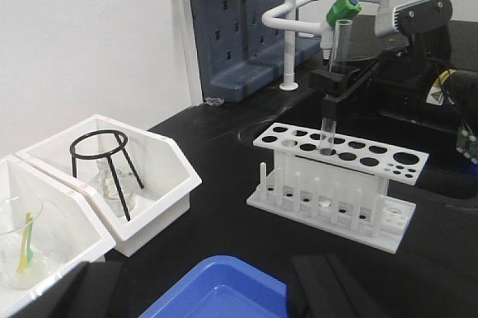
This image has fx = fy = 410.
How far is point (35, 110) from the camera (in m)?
0.689
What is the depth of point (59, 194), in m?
0.521
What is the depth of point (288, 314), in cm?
11.7
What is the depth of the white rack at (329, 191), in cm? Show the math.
Actual size ≈ 13.9 cm
Endpoints: (320, 228), (344, 135)
Size in the image = sqrt((344 - 320)^2 + (228 - 135)^2) = 96 px
Depth = focal length * actual size / size in the image = 410 * 13.9 / 96 = 59.4 cm
